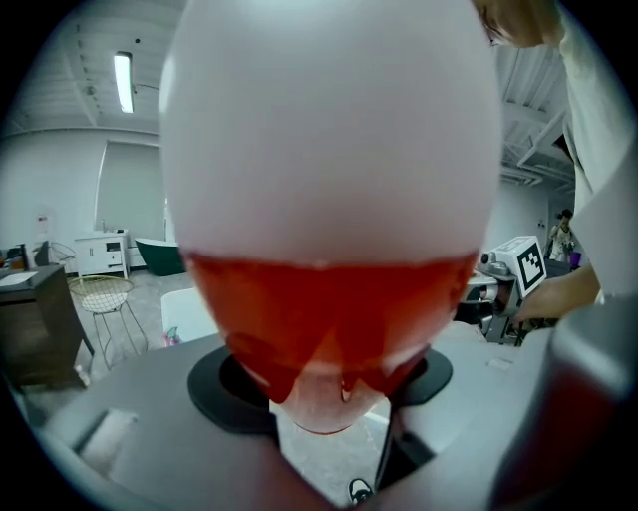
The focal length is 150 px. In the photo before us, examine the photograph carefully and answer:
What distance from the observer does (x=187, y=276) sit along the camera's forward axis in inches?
84.34

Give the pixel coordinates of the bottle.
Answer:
[330,200]

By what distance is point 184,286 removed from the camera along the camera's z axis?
5.915 ft
